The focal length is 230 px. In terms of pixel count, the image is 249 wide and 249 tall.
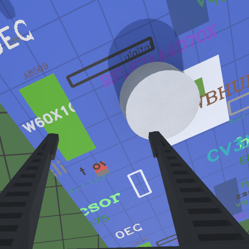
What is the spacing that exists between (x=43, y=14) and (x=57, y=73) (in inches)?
1.37

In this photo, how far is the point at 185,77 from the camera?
14.5 centimetres

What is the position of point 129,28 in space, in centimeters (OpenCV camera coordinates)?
(0.3, -5.9, 14.4)

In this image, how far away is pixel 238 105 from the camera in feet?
0.63

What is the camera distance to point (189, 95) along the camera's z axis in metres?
0.15

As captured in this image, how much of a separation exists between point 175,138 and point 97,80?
0.08 metres

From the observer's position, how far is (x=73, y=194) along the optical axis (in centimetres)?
19.9

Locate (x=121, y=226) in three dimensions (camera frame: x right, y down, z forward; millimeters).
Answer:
(-3, 102, 233)

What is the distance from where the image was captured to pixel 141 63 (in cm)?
15.6

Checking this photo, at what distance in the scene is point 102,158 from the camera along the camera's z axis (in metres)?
0.19

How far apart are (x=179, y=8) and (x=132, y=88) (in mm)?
56

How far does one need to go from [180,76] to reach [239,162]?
0.12 meters

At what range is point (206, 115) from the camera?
189 millimetres

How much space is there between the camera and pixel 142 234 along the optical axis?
24.5 centimetres
